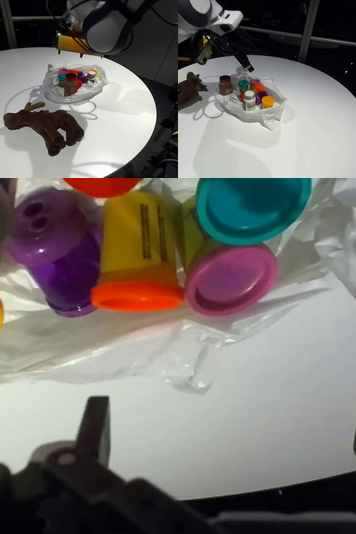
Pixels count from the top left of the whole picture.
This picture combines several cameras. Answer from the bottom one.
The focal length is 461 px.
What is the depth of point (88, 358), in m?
0.288
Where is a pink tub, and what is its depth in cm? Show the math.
Pixel: (230, 281)
Opposite edges: (180, 245), (261, 298)
Span in the image = sqrt((261 - 180)**2 + (298 - 245)**2) = 97 px
Actual span ~ 5.2 cm
Depth = focal length * actual span / span in the image = 461 * 5.2 / 97 = 24.7 cm
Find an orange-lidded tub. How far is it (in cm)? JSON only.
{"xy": [140, 237], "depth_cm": 23.6}
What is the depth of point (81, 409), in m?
0.463
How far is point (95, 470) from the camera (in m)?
0.110
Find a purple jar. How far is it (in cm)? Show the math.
Pixel: (59, 262)
Opposite edges: (50, 306), (56, 188)
Span in the image = sqrt((56 - 50)**2 + (306 - 188)**2) = 118 px
Actual span ~ 6.7 cm
Depth = focal length * actual span / span in the image = 461 * 6.7 / 118 = 26.2 cm
